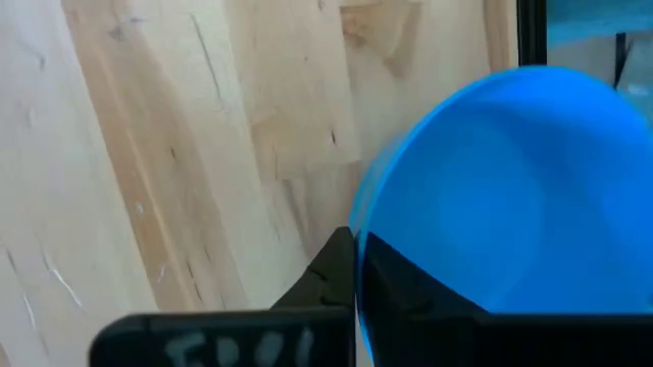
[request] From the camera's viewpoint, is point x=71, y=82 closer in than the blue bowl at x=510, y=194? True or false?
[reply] True
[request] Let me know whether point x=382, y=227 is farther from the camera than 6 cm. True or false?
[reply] True
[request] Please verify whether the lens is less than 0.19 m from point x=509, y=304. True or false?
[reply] True
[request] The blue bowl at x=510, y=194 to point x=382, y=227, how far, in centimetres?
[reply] 6.2 cm
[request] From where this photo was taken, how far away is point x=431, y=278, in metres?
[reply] 0.072 m
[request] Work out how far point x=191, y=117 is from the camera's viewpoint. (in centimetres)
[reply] 11.5 cm
